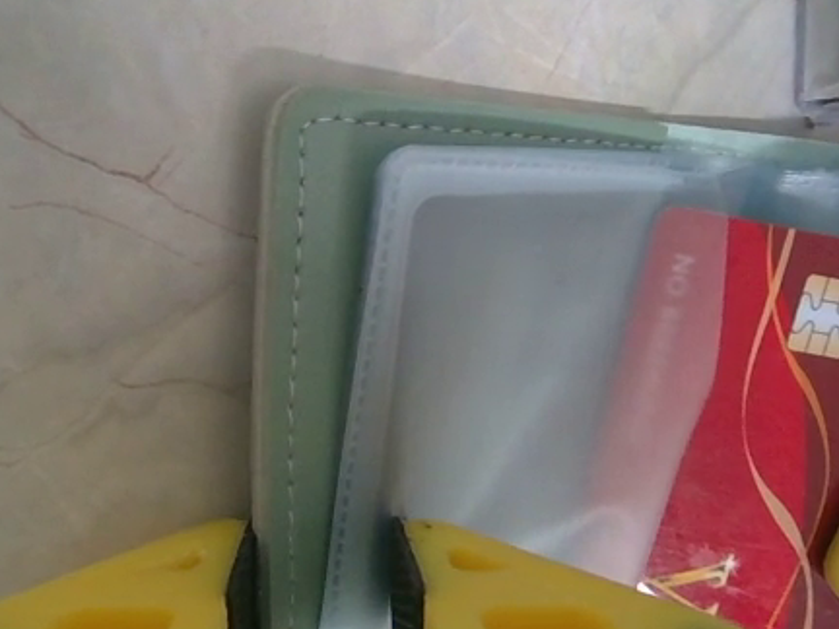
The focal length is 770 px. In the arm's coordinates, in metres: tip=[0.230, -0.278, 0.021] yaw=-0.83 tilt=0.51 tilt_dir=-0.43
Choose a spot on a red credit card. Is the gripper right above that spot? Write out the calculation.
Red credit card: at (816, 367)
Going straight down, the gripper lands at: (325, 560)
Offset right in the picture ~ 0.069 m
Offset up in the picture ~ 0.018 m
Picture right, in the arm's axes = (cos(yaw), sin(yaw)) = (cos(-0.83), sin(-0.83)) = (0.675, -0.738)
Picture up, in the arm's axes = (-sin(yaw), cos(yaw)) = (0.738, 0.675)
Move = offset right * picture right + offset up * picture up = 0.069 * (0.675, -0.738) + 0.018 * (0.738, 0.675) = (0.060, -0.039) m
Target = tip + move = (0.230, -0.278) + (0.060, -0.039) = (0.290, -0.317) m
Distance to move = sqrt(0.060**2 + (-0.039)**2) = 0.072 m
Lined up (within 0.02 m)? 0.072 >= 0.02, so no
